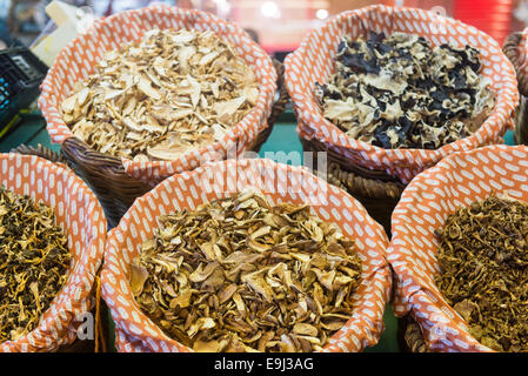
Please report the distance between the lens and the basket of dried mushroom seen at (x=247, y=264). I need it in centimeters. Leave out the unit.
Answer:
99.1
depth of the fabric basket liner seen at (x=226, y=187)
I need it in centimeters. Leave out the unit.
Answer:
112.4
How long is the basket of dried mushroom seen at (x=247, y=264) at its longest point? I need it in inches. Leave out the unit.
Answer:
13.9
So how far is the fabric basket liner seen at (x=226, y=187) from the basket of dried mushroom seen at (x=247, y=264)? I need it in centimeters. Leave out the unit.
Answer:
16.8
